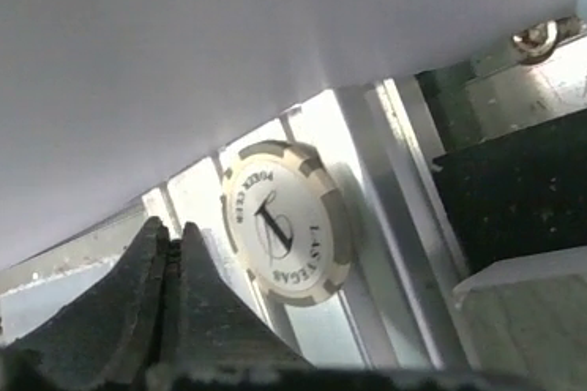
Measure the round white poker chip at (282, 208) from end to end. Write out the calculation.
True size: about 4.1 cm
Endpoints: (266, 140), (307, 305)
Size in the image = sqrt((307 - 266)^2 + (305 - 140)^2) = 170 px
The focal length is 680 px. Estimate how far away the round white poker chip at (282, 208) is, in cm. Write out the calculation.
Distance from the camera = focal length * true size / size in the image = 680 * 4.1 / 170 = 16.4 cm
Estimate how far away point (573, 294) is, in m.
0.114
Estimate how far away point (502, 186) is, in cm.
13.9
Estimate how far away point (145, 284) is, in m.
0.104
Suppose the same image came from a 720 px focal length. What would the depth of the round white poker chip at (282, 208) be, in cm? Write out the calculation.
Distance from the camera = focal length * true size / size in the image = 720 * 4.1 / 170 = 17.4 cm
